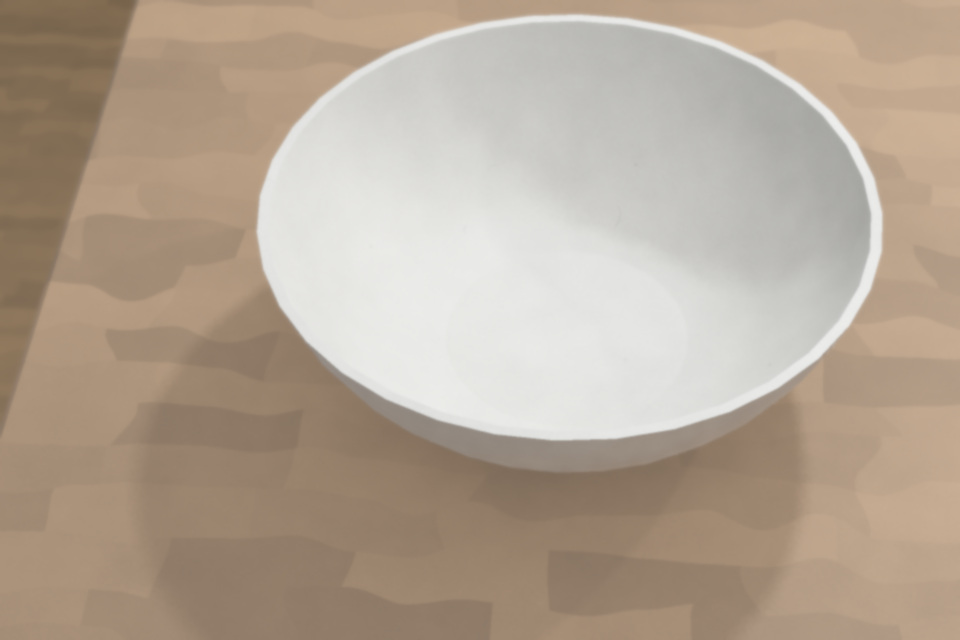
Quick one: depth of the bowl at (569, 238)? Measure in inches. Answer in JSON.
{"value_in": 25.2}
Which one's nearer, point (148, 413) or point (367, 41)? Answer in JSON.
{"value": "point (148, 413)"}
Give the depth of point (171, 482) relative to the camera. Measure in inches. Answer in JSON.
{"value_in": 22.8}
Do you think point (294, 272) or point (575, 0) is closer to the camera? Answer in JSON.
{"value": "point (294, 272)"}
How far is the bowl at (569, 238) located from point (575, 0)? Measure in inches. Answer in JSON.
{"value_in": 5.2}
Which of these two is further from the camera: point (159, 12), point (146, 428)? Answer in JSON.
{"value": "point (159, 12)"}
How far do you reckon point (171, 482) is from point (294, 272)? Measure in inches. Answer in JSON.
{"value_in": 2.8}
Find the real distance, not the image one, between point (159, 12) and point (148, 413). Measure in inches. Answer in JSON.
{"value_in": 7.8}
